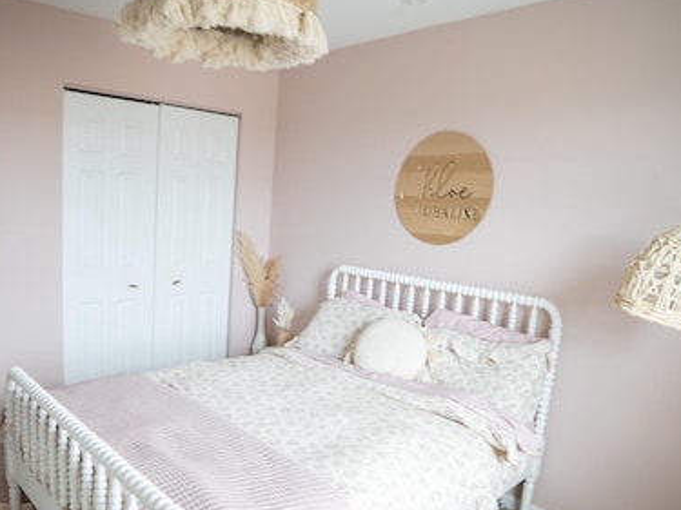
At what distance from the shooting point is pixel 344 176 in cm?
366

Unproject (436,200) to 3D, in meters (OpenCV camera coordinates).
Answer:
(0.52, -0.29, 3.18)

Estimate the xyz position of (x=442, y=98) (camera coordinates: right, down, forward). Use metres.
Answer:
(0.54, -0.84, 3.18)

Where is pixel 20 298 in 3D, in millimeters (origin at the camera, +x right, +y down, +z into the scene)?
(-1822, 244, 2888)

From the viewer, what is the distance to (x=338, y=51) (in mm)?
3685

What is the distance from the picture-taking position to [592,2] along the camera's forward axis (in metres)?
2.68

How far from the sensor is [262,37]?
73.1 inches

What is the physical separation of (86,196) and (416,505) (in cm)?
253

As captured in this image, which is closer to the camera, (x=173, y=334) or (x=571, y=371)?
(x=571, y=371)

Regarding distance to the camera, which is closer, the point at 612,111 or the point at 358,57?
the point at 612,111

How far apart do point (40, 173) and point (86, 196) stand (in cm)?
30

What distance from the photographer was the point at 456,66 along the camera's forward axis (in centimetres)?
312

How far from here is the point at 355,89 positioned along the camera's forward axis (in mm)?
3602

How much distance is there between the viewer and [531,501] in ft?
9.29

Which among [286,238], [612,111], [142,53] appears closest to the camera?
[612,111]

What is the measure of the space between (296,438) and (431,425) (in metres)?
0.58

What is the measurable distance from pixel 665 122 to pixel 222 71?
258cm

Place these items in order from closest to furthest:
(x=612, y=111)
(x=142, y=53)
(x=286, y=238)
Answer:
(x=612, y=111)
(x=142, y=53)
(x=286, y=238)

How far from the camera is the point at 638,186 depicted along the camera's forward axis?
8.38 feet

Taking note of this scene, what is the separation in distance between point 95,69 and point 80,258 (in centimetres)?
110

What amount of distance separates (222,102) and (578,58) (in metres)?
2.16

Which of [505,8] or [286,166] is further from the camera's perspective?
[286,166]

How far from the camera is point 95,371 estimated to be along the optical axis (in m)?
3.30
